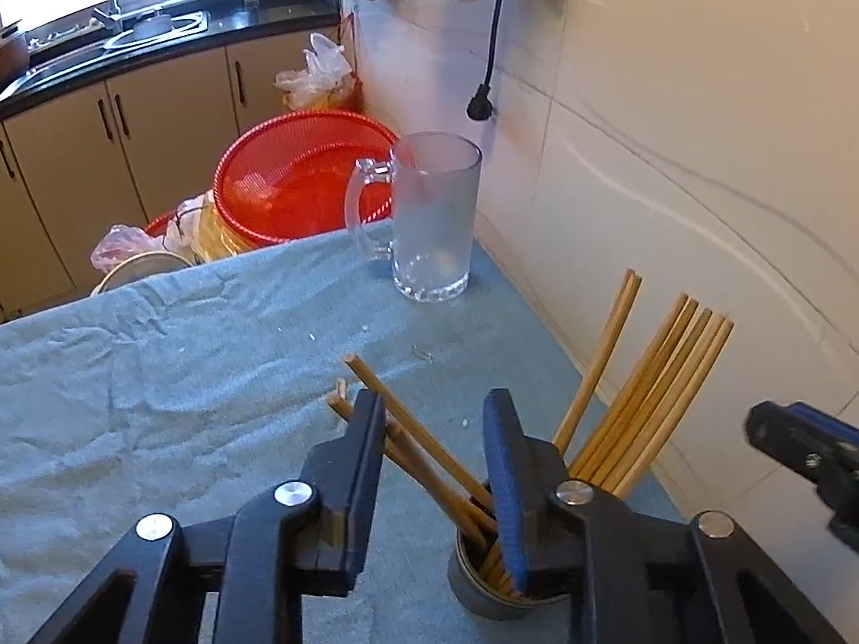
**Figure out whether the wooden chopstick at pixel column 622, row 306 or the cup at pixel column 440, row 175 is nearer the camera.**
the wooden chopstick

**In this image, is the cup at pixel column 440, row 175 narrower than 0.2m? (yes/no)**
yes

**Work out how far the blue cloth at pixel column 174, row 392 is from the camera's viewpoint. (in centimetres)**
36.6cm

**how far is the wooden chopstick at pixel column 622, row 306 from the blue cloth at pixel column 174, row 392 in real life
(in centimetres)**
36.9cm

